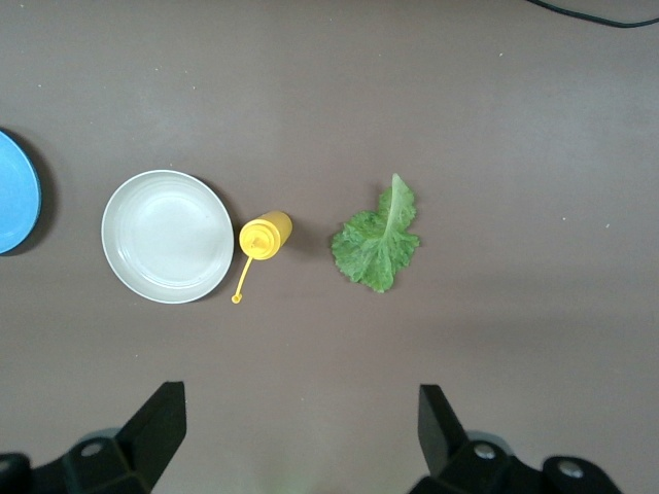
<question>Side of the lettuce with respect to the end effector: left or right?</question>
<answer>right</answer>
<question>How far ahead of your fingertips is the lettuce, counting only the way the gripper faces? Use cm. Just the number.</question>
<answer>41.5</answer>
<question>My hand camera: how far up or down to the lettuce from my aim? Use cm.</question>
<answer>up 2.4</answer>
